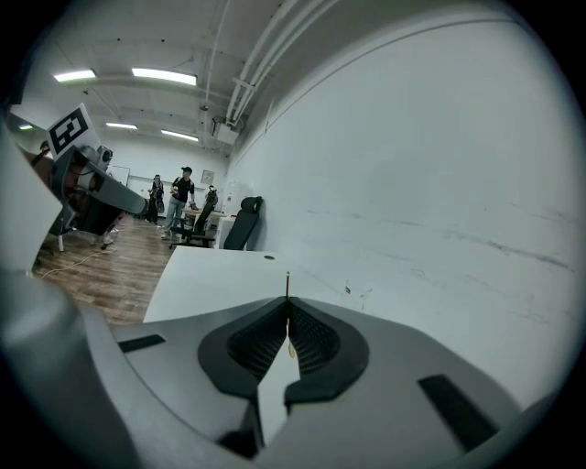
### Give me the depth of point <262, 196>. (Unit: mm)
roughly 1375 mm

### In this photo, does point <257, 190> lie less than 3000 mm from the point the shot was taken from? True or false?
true

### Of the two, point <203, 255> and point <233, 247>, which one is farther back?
point <233, 247>

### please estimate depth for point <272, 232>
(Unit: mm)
roughly 1084 mm

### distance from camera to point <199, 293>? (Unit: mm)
roughly 323 mm

